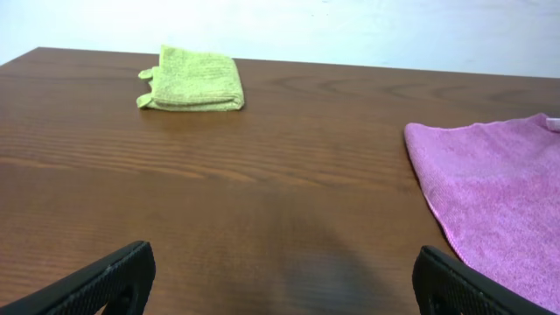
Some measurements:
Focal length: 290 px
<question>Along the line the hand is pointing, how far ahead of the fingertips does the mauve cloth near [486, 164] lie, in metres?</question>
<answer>0.246</answer>
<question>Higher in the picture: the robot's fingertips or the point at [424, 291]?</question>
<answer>the robot's fingertips</answer>
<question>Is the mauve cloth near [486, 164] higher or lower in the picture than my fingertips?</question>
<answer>higher</answer>
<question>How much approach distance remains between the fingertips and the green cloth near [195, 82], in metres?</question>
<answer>0.367</answer>
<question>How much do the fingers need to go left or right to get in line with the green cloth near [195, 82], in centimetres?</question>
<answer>left: 13.2</answer>
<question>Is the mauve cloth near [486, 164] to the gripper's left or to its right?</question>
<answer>right</answer>
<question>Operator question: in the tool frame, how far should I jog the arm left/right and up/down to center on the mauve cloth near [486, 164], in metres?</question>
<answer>right: 0.259 and down: 0.092</answer>
